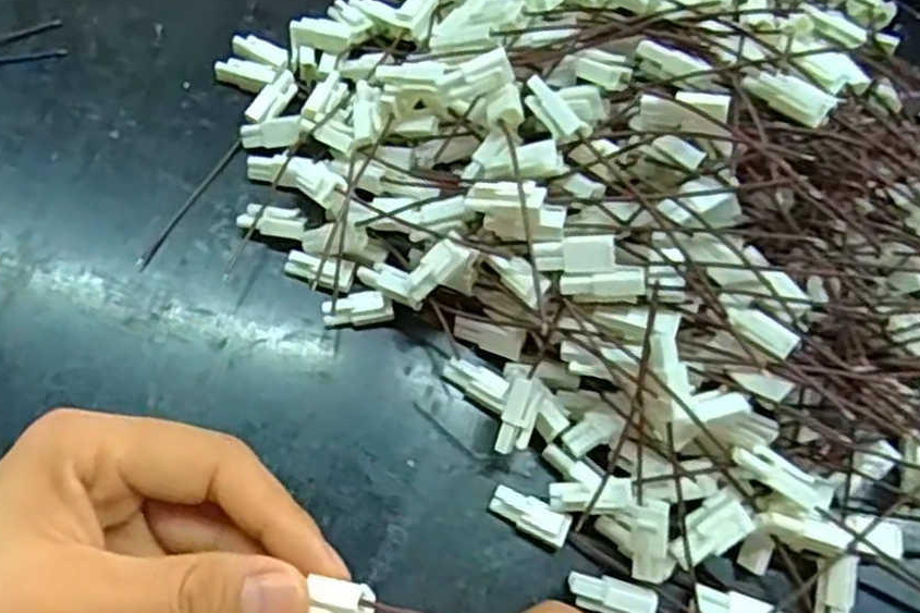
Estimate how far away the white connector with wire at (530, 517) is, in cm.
27.0
